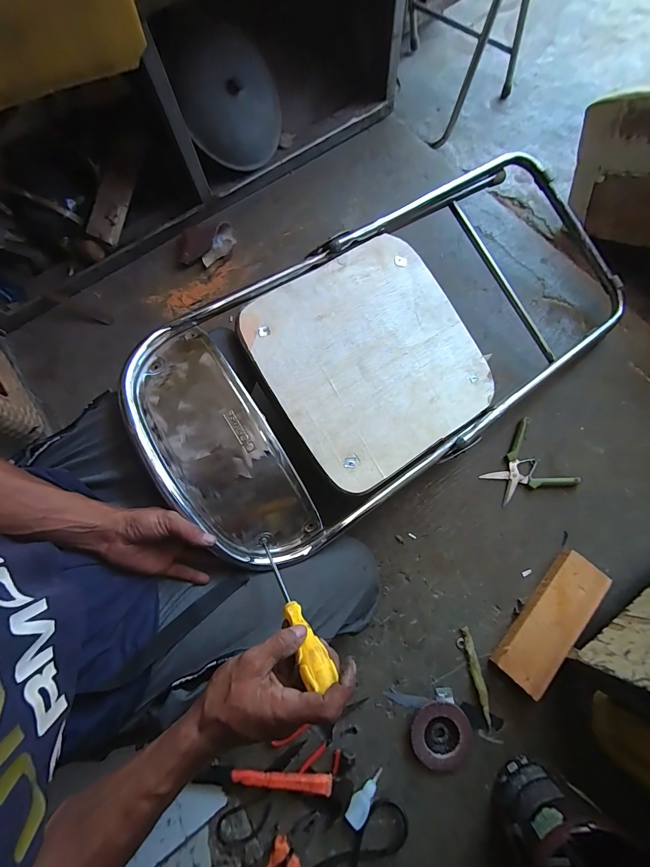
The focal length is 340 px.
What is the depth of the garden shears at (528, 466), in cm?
66.6
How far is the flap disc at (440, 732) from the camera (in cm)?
54.4
